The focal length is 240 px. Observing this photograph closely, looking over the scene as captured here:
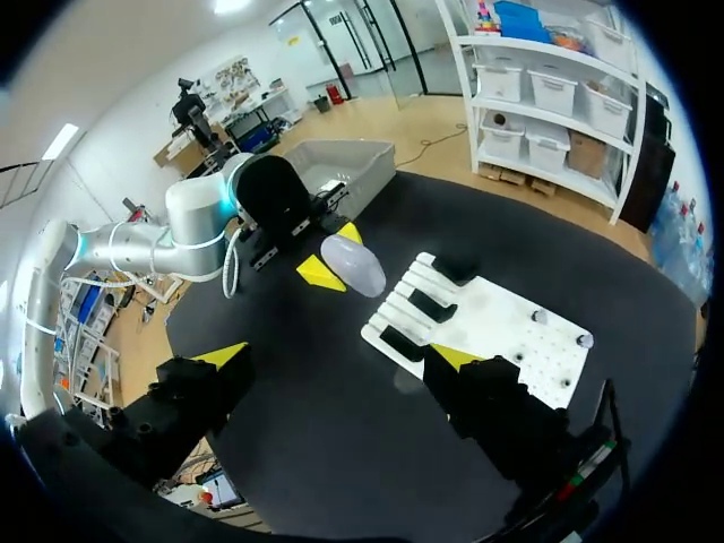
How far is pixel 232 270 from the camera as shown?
501mm

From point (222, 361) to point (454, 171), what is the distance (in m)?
1.879

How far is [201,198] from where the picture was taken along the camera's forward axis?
0.306 m

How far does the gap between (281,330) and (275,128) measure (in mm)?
4040

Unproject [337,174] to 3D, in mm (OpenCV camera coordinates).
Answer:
(-25, -236, 604)

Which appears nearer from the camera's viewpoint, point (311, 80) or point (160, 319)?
point (160, 319)

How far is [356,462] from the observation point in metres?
0.218

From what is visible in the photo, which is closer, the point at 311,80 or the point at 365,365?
the point at 365,365

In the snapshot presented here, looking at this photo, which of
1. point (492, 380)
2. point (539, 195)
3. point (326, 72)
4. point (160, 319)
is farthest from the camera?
point (326, 72)

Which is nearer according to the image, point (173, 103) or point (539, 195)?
point (539, 195)

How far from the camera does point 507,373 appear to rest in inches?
2.43

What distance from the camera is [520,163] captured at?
3.771ft

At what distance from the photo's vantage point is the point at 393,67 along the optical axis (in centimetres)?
242.3

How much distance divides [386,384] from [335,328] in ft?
0.369

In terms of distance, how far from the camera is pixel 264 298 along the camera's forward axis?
43.0 cm

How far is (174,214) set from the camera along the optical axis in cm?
29.4

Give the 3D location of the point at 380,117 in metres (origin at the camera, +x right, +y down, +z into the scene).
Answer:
(0.432, -1.894, 2.653)

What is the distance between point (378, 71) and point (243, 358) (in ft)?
13.890

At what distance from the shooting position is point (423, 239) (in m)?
0.381

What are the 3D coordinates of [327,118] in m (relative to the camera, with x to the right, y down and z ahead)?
(-0.318, -2.363, 3.364)

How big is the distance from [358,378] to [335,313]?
107mm

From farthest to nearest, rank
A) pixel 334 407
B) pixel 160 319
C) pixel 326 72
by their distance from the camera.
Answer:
pixel 326 72 > pixel 160 319 > pixel 334 407

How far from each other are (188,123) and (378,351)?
8.019 ft
